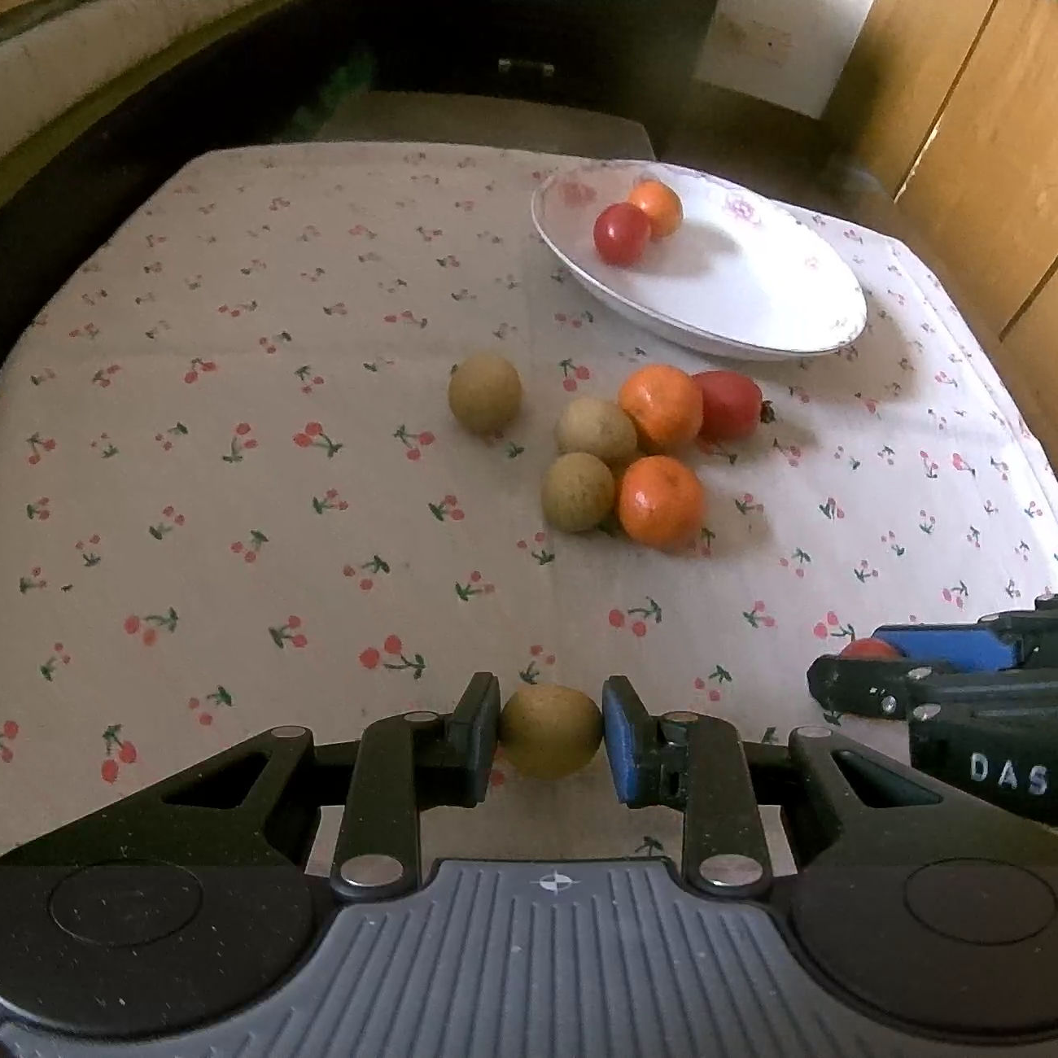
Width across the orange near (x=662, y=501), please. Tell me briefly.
Looks like 3.0 centimeters.
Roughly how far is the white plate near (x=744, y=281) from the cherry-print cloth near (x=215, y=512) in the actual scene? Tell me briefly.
It comes to 29.9 centimeters.
